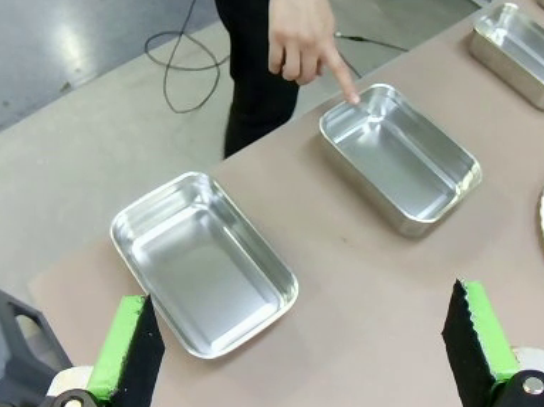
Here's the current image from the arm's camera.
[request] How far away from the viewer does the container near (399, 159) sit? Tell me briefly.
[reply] The depth is 64.6 cm.
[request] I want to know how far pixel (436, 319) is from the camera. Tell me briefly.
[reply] 54.1 cm, roughly.
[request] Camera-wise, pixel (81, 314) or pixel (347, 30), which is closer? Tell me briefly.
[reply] pixel (81, 314)
